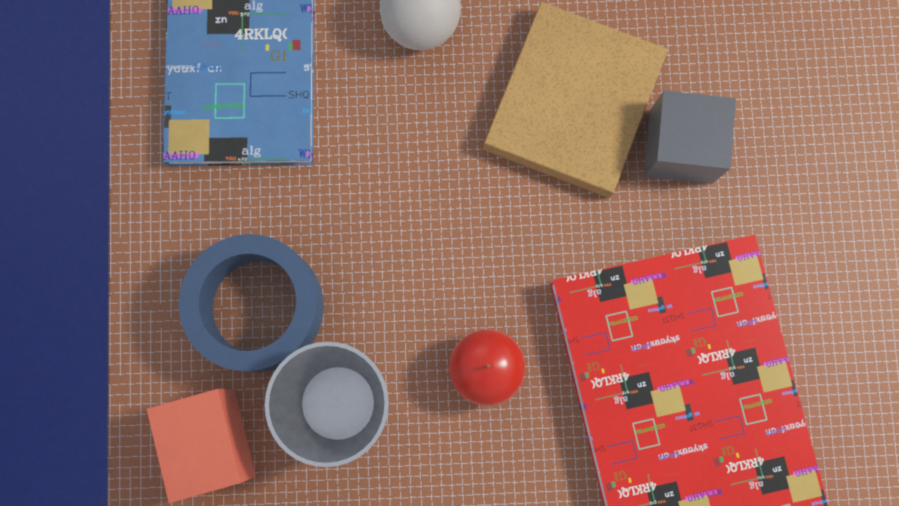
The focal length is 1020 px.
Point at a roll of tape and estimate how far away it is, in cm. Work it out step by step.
Position in the image: (207, 286)
Edge pixels: (191, 343), (306, 262)
Size in the image = √((306 − 191)² + (343 − 262)²) = 141 px
Actual size ≈ 10.8 cm
Distance = focal length × actual size / size in the image = 1020 × 10.8 / 141 = 78.1 cm
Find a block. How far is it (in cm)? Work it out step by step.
Position in the image: (201, 443)
Edge pixels: (189, 397), (212, 490)
Size in the image = √((212 − 189)² + (490 − 397)²) = 96 px
Actual size ≈ 7.2 cm
Distance = focal length × actual size / size in the image = 1020 × 7.2 / 96 = 76.5 cm
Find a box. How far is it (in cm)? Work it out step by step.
Position in the image: (575, 100)
Edge pixels: (546, 173), (603, 25)
Size in the image = √((603 − 546)² + (173 − 25)²) = 159 px
Actual size ≈ 13.5 cm
Distance = focal length × actual size / size in the image = 1020 × 13.5 / 159 = 86.6 cm
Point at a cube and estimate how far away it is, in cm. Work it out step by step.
Position in the image: (690, 137)
Edge pixels: (685, 181), (694, 93)
Size in the image = √((694 − 685)² + (181 − 93)²) = 88 px
Actual size ≈ 7.3 cm
Distance = focal length × actual size / size in the image = 1020 × 7.3 / 88 = 84.6 cm
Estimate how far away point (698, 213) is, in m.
0.850
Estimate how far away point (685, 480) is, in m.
0.791
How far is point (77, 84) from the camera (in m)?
1.644
